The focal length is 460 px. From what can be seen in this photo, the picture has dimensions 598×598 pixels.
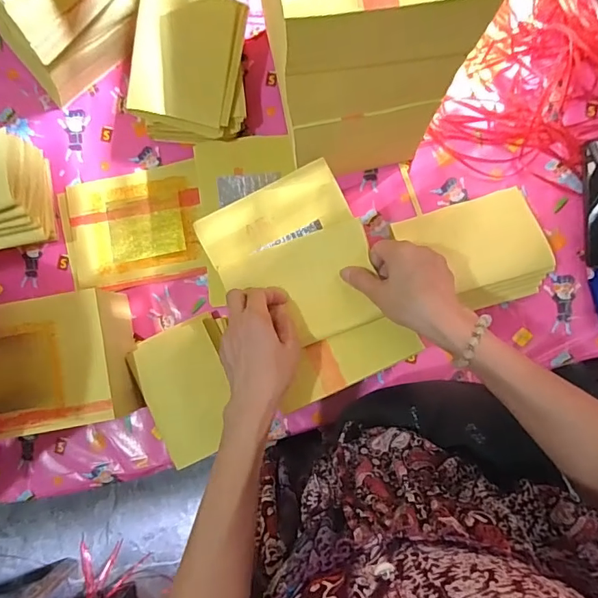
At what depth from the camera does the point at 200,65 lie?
0.58 metres

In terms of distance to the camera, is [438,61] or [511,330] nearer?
[438,61]

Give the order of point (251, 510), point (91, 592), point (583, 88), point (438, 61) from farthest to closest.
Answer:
point (91, 592) → point (583, 88) → point (438, 61) → point (251, 510)

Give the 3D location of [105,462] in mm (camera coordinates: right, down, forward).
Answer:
(-264, 224, 615)

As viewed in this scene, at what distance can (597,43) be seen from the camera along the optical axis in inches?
23.35

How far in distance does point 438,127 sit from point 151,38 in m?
0.38

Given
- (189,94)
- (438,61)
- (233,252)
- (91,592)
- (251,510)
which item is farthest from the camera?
(91,592)

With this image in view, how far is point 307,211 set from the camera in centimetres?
50.1

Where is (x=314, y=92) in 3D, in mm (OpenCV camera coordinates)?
(14, -194, 447)

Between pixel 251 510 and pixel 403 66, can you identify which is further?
pixel 403 66

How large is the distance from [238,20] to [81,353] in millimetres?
453

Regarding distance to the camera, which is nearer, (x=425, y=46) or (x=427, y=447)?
(x=425, y=46)

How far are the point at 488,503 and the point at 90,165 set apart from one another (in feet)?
2.12

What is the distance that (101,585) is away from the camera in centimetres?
129.4

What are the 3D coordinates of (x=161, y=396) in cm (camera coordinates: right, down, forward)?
(-17.6, 12.4, 57.8)

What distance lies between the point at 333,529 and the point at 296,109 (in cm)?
39.2

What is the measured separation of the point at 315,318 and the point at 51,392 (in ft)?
1.08

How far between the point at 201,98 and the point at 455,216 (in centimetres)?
34.4

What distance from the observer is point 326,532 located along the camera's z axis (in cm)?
35.9

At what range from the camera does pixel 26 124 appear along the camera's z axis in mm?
671

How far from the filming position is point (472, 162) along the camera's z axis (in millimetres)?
631

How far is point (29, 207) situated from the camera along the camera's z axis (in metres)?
0.58

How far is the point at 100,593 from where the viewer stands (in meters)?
1.29
